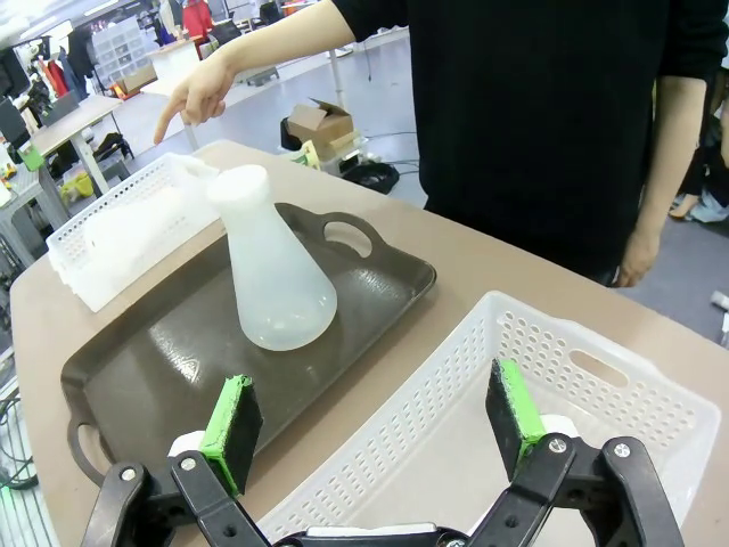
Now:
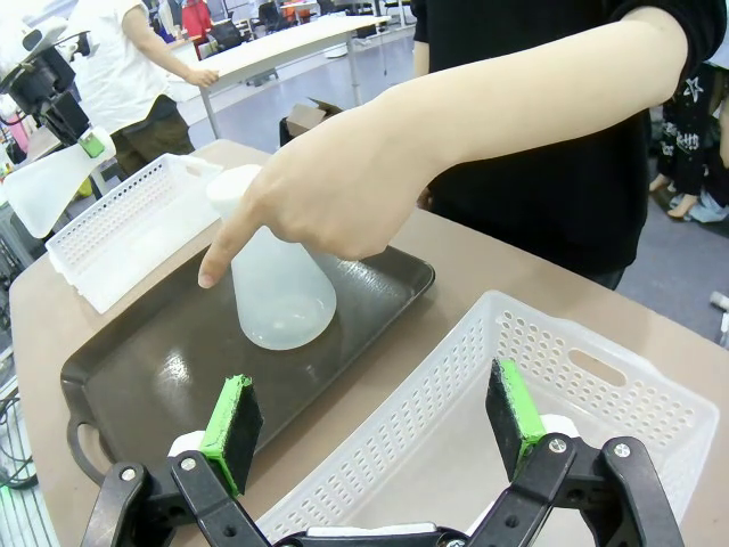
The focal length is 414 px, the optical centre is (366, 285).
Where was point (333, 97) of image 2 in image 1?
[333, 97]
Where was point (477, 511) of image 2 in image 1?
[478, 511]
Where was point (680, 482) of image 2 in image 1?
[682, 484]
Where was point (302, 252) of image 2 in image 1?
[302, 252]
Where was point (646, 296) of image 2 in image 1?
[647, 296]
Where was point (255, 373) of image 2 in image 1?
[256, 373]
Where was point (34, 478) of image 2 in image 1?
[35, 478]
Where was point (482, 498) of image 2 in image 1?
[483, 499]
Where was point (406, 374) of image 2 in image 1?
[407, 375]
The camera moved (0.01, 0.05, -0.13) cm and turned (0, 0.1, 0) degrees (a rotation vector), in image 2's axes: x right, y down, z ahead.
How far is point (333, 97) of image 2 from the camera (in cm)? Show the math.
Match in image 1: (333, 97)
Lens distortion: too large to triangulate
Depth by eye ≈ 349.1 cm
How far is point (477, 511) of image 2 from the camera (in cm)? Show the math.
Match in image 1: (478, 511)
Lens distortion: too large to triangulate
Depth by eye ≈ 26.8 cm
